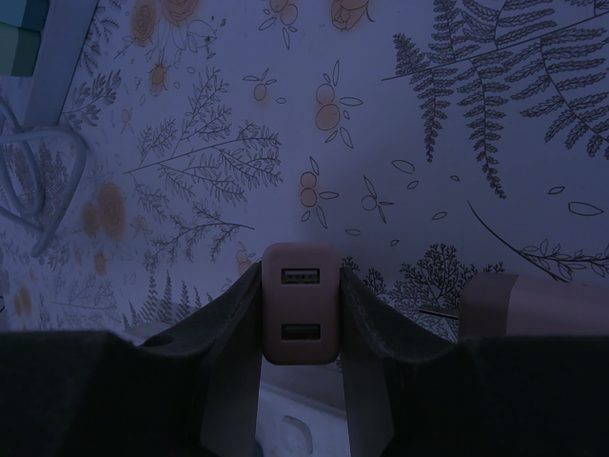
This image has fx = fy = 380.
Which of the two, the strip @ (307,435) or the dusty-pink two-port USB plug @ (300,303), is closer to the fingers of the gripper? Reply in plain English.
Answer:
The answer is the dusty-pink two-port USB plug.
